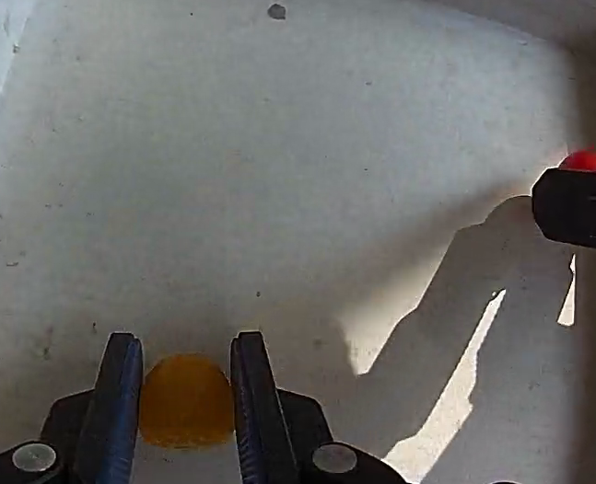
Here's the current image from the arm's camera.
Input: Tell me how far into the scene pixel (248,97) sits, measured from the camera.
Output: 152 mm.
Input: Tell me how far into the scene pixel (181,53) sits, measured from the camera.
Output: 152 mm.
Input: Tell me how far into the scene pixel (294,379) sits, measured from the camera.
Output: 137 mm.
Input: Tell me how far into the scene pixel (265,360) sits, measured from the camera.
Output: 112 mm.
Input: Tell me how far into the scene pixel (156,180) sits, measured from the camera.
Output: 142 mm.
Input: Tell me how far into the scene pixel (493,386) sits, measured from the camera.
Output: 148 mm.
